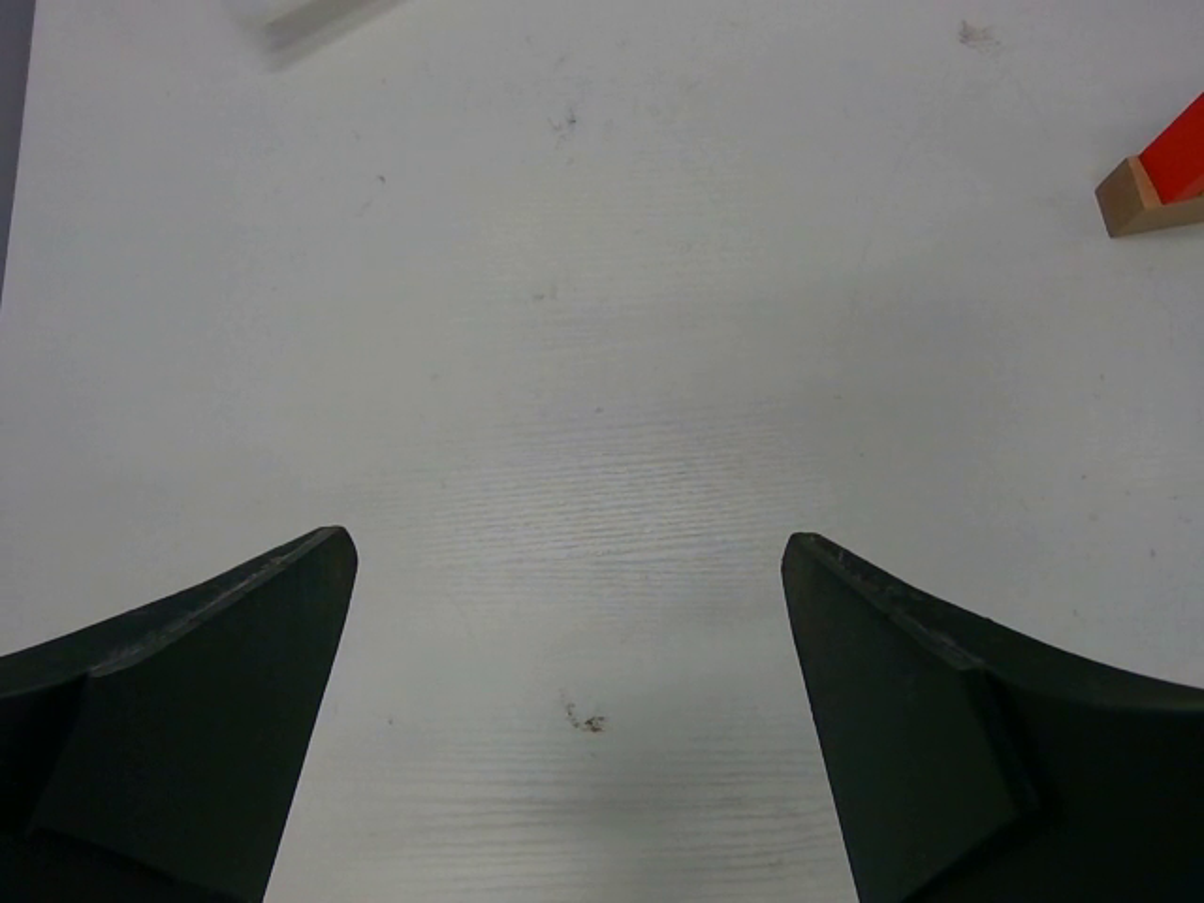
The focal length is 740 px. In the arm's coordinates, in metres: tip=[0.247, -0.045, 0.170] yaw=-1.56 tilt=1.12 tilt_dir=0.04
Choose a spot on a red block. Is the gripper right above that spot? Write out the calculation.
Red block: at (1172, 160)
Spot straight below the gripper: (609, 594)
Offset right in the image ≈ 0.222 m
Offset up in the image ≈ 0.163 m
Image right, in the arm's axes = (cos(yaw), sin(yaw)) = (cos(-1.56), sin(-1.56)) = (0.011, -1.000)
Image up, in the arm's axes = (-sin(yaw), cos(yaw)) = (1.000, 0.011)
Move = offset right × image right + offset up × image up = 0.222 × (0.011, -1.000) + 0.163 × (1.000, 0.011) = (0.165, -0.220) m
Target = tip + move = (0.247, -0.045) + (0.165, -0.220) = (0.412, -0.265) m
Length of the move = √(0.165² + (-0.220)²) = 0.275 m
Lined up (within 0.02 m)? 0.275 ≥ 0.02, so no
